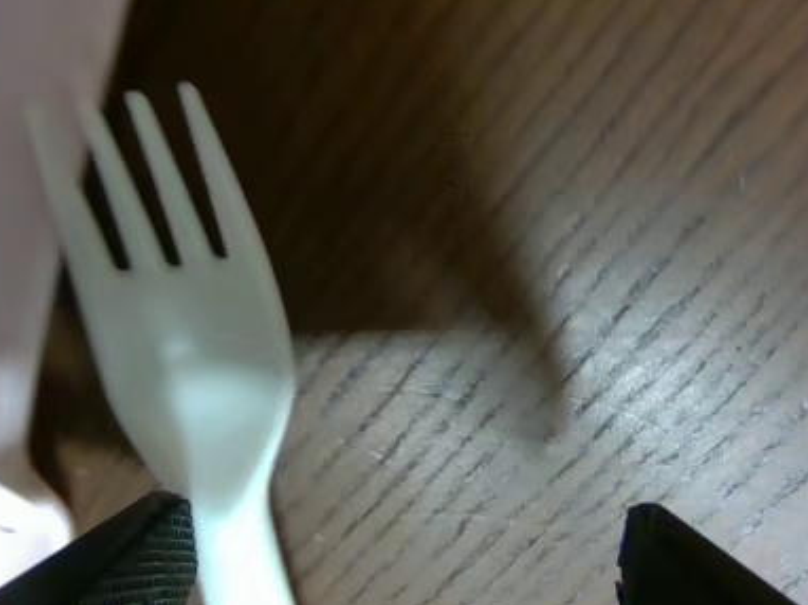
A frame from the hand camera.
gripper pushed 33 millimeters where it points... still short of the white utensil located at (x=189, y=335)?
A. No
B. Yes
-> A.
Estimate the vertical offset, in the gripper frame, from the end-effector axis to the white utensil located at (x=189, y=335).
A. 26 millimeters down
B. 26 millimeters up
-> B.
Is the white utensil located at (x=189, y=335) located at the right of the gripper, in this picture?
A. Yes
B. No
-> B.
